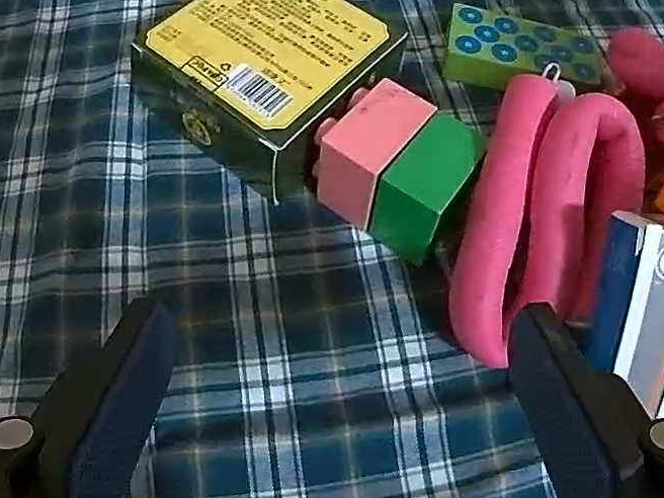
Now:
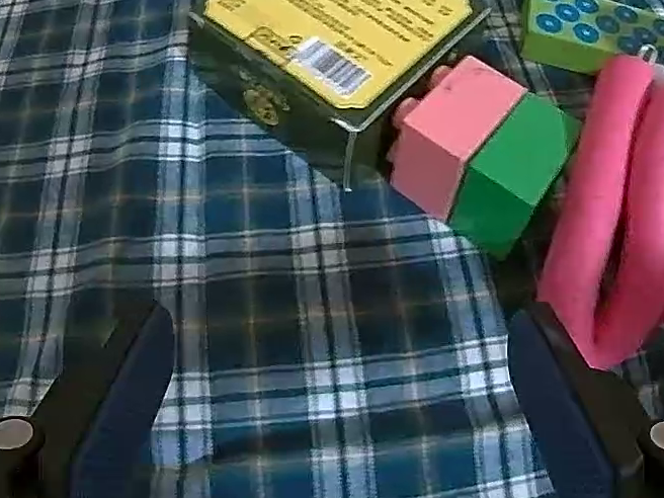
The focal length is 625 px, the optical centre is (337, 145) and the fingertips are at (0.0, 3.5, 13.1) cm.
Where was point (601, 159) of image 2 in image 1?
[504, 171]
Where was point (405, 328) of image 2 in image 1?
[328, 328]
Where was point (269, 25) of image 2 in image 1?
[202, 54]
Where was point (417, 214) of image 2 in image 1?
[341, 224]
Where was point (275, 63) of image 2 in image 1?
[208, 89]
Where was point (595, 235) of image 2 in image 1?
[500, 241]
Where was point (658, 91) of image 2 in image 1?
[561, 106]
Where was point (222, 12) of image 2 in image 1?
[160, 43]
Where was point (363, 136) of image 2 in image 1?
[286, 154]
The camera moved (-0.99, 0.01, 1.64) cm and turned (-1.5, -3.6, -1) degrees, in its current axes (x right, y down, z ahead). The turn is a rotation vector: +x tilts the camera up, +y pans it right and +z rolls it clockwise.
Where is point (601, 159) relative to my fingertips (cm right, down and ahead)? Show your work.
Same point in image 1: (504, 171)
Lens distortion: too large to triangulate
Depth ≈ 13.9 cm
Right of the camera ≈ 6.3 cm
Down from the camera ≈ 0.3 cm
From the fingertips = (right, down, depth) − fingertips = (6.3, 0.3, 13.9) − (0.0, 3.5, 13.1) = (6.3, -3.2, 0.8) cm
Between the fingers? no
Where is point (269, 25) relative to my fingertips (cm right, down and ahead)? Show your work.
Same point in image 1: (202, 54)
Lens distortion: too large to triangulate
Depth ≈ 16.9 cm
Right of the camera = (x − centre x) × depth ÷ focal length = (269 − 337) × 16.9 ÷ 625 = -1.8 cm
Down from the camera = (y − centre y) × depth ÷ focal length = (25 − 145) × 16.9 ÷ 625 = -3.2 cm
From the fingertips = (right, down, depth) − fingertips = (-1.8, -3.2, 16.9) − (0.0, 3.5, 13.1) = (-1.8, -6.7, 3.8) cm
Between the fingers? no
